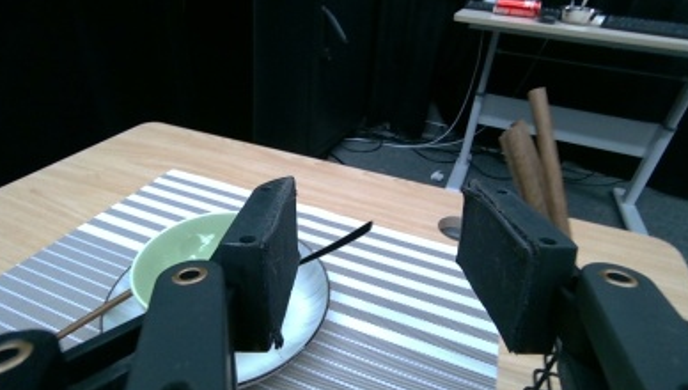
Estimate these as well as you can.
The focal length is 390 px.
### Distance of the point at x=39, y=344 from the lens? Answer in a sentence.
The estimated depth of the point at x=39, y=344 from the camera is 6 centimetres.

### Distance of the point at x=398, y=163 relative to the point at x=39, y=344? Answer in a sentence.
distance from the point at x=39, y=344 to the point at x=398, y=163 is roughly 190 centimetres

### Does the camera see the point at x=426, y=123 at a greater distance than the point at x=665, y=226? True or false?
true

